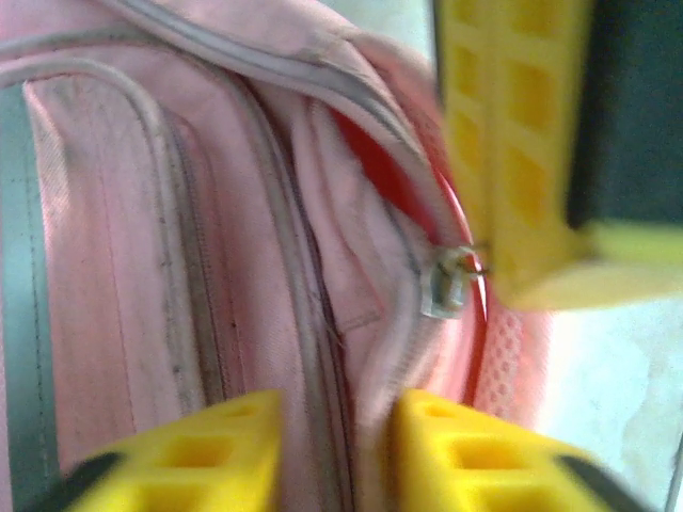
depth reading for the spot at (370, 246)	0.100m
the spot at (644, 380) z-depth	0.171m
greater camera distance (the spot at (656, 421), the spot at (187, 241))	The spot at (656, 421)
viewer distance to the spot at (583, 355)	0.175m
distance from the spot at (187, 241) to the spot at (656, 421)	0.194m
the spot at (328, 356) range from camera	0.106m
